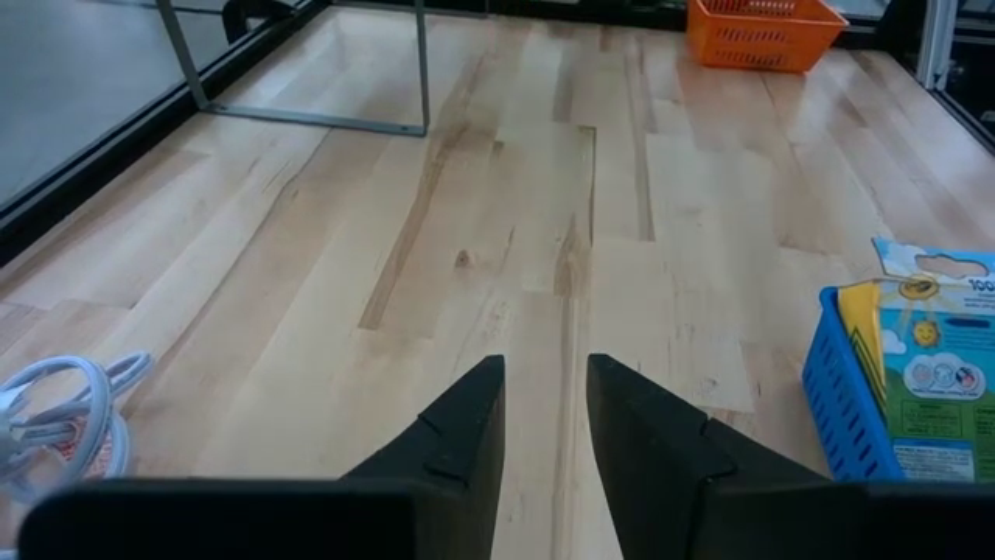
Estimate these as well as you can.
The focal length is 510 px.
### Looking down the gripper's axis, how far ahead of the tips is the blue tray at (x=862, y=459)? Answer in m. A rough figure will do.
0.07 m

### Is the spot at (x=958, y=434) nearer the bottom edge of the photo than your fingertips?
yes

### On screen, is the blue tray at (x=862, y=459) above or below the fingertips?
below

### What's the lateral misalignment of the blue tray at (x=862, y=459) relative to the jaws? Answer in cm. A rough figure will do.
right 14 cm

